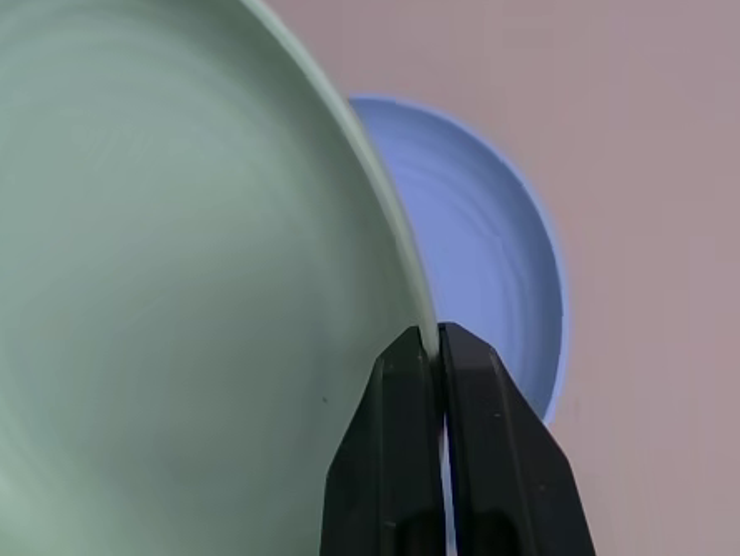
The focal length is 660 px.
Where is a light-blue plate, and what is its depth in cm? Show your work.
Position in the image: (483, 232)
Opposite edges: (429, 109), (553, 414)
Size in the image = sqrt((553 - 429)^2 + (414 - 109)^2) = 329 px
Physical size ≈ 12.4 cm
Depth = focal length * physical size / size in the image = 660 * 12.4 / 329 = 24.9 cm
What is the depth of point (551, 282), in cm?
22.3
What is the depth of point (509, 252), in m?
0.24
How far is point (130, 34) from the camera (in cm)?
14.5
